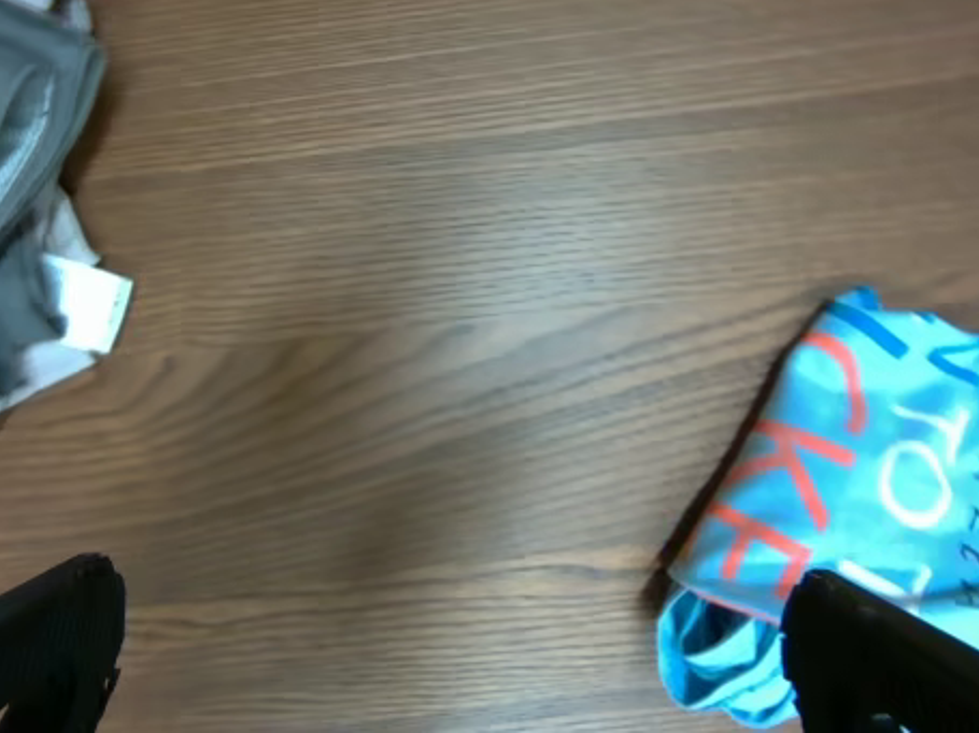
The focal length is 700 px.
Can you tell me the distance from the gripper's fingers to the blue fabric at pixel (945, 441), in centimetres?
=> 31.2 cm
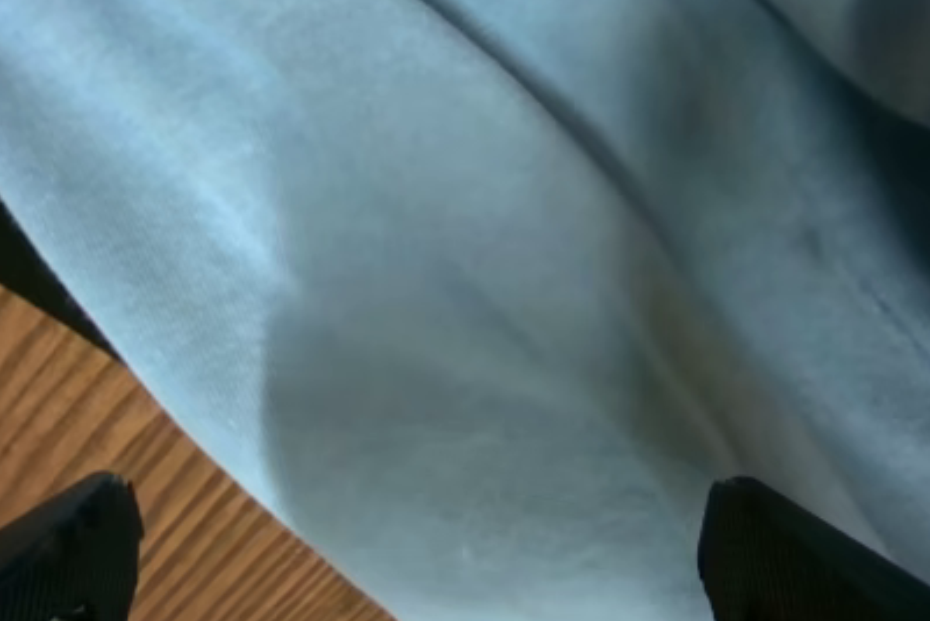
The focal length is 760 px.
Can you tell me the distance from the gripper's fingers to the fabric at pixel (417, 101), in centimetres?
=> 6.0 cm
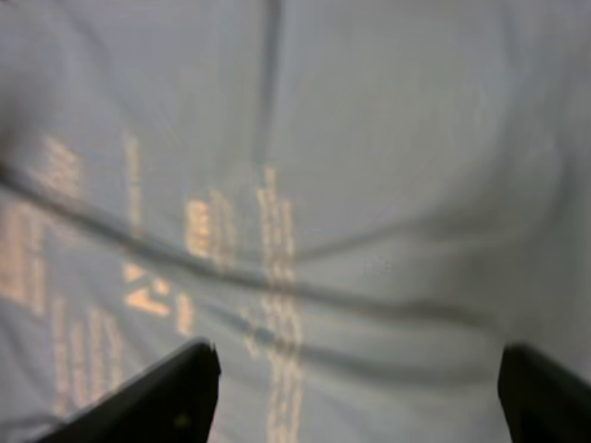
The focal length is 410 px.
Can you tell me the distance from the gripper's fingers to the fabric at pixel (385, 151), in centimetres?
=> 17.8 cm
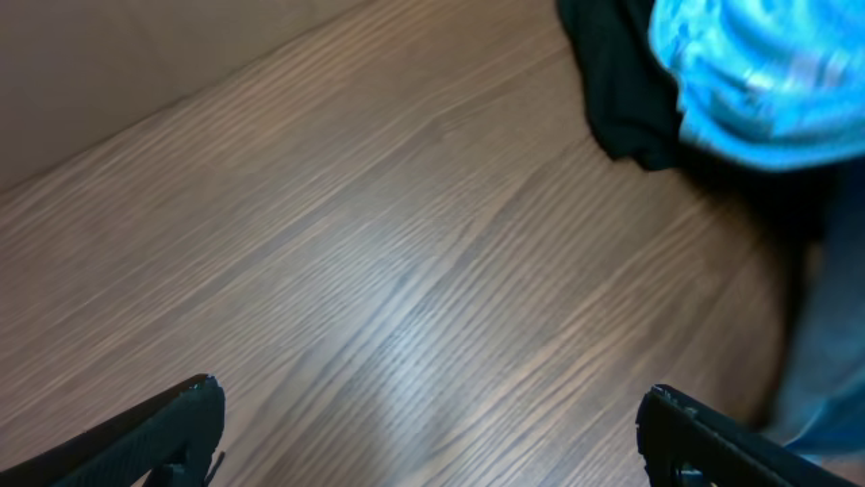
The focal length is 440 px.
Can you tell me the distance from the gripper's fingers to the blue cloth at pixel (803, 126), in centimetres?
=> 42.5 cm
